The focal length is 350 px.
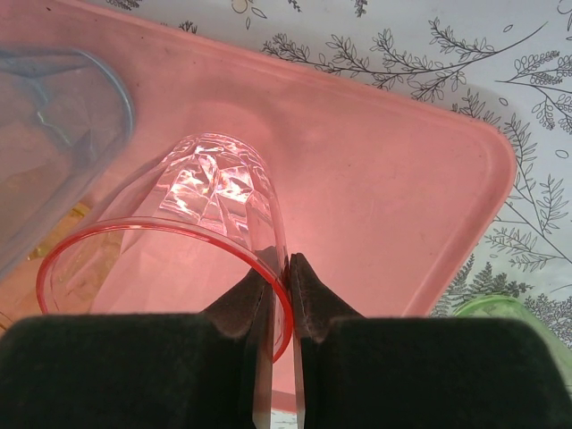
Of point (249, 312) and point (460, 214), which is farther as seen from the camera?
point (460, 214)

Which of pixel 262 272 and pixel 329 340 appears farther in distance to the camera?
pixel 262 272

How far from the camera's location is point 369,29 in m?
0.163

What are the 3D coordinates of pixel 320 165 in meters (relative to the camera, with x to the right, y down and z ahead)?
(0.018, -0.026, 0.196)

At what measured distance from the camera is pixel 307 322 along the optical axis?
0.074m

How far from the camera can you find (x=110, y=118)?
0.537ft

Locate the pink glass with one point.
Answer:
(192,200)

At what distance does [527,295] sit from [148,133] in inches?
10.43

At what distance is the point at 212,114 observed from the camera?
0.185m

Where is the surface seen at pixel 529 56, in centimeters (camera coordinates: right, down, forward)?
(11.5, -7.4, 16.5)

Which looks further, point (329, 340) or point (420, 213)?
point (420, 213)

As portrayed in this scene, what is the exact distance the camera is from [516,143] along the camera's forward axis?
18.6 cm

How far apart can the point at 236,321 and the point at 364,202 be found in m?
0.145

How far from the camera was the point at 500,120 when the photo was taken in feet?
0.592

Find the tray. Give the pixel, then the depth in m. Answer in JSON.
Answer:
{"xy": [393, 171], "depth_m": 0.195}

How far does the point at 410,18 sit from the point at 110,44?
14.4 cm

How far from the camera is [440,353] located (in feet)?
0.104

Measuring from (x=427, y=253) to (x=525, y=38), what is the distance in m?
0.124

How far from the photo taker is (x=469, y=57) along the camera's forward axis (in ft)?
0.547
